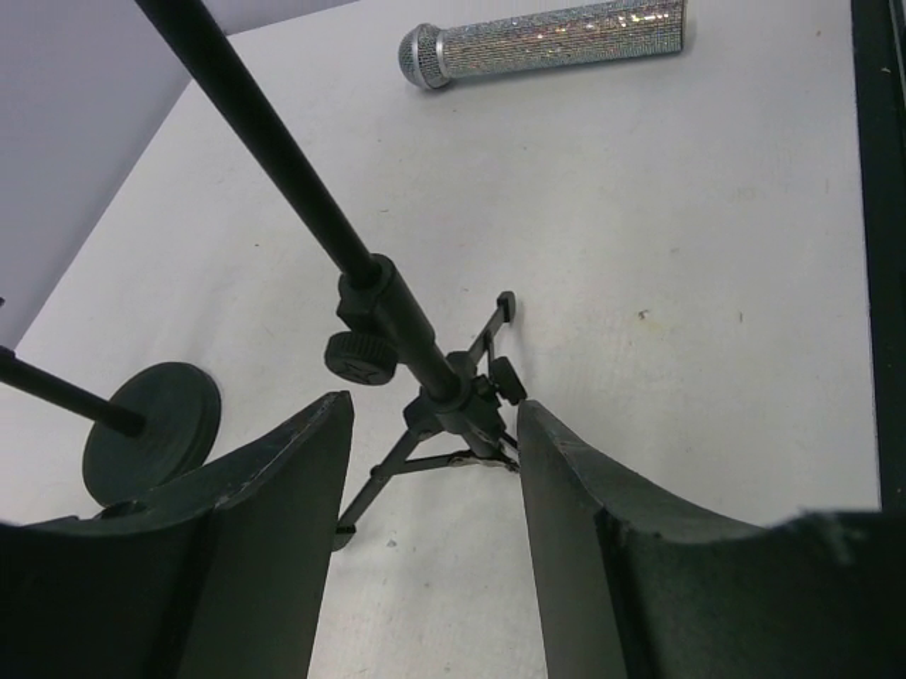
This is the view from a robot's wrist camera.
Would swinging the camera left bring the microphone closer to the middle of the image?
no
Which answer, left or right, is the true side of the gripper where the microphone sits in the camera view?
right
